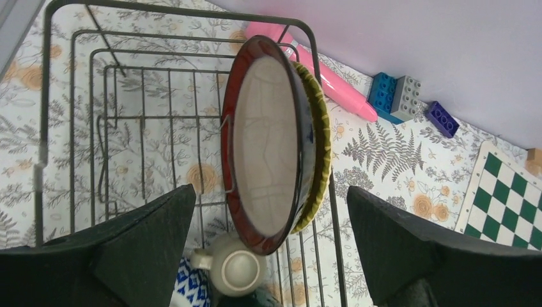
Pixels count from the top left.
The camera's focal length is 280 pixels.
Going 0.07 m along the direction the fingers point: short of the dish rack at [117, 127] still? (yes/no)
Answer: Yes
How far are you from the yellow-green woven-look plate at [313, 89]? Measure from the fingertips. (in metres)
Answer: Looks like 0.112 m.
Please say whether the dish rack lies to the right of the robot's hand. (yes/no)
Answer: No
